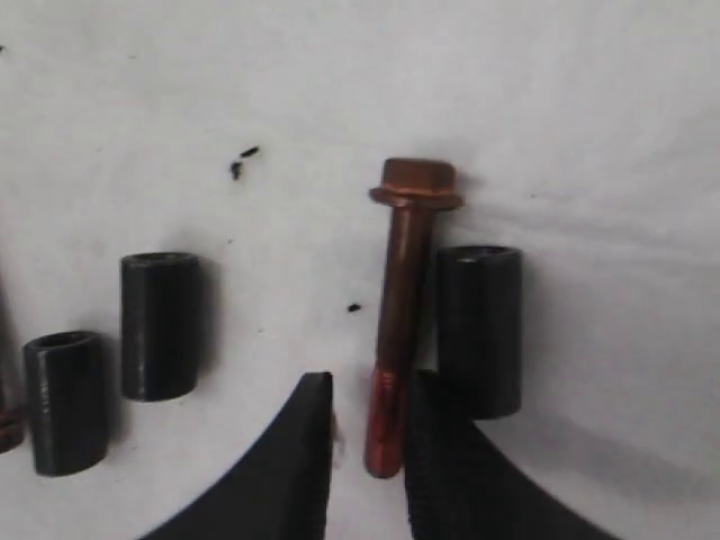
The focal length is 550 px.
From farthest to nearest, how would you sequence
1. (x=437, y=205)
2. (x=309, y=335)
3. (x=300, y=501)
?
(x=309, y=335) → (x=437, y=205) → (x=300, y=501)

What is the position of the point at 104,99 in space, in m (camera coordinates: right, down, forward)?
(-0.068, -0.038, 0.145)

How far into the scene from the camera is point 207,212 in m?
0.14

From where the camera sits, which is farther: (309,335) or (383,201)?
(309,335)

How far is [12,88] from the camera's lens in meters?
0.15

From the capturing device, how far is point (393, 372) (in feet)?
0.41

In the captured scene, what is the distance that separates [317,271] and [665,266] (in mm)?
80

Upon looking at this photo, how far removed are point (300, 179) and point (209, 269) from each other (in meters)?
0.04

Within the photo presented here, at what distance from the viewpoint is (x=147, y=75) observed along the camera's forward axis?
142mm

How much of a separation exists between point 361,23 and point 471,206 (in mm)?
50

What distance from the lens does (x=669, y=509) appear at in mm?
130

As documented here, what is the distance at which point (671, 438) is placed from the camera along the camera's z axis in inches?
5.03

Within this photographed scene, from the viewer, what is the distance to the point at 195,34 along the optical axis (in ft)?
0.45

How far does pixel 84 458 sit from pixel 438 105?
0.13 m

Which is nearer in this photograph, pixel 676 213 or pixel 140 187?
pixel 676 213

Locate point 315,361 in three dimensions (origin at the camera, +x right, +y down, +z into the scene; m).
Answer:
(-0.013, 0.030, 0.143)

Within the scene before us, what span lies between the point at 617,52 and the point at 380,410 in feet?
0.31

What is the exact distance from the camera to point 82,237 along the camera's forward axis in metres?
0.15

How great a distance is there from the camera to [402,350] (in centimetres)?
12.4

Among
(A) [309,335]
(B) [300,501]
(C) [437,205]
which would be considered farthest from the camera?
(A) [309,335]

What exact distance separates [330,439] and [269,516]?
38mm

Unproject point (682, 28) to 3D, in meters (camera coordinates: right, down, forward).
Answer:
(0.066, -0.045, 0.115)

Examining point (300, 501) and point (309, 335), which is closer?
point (300, 501)
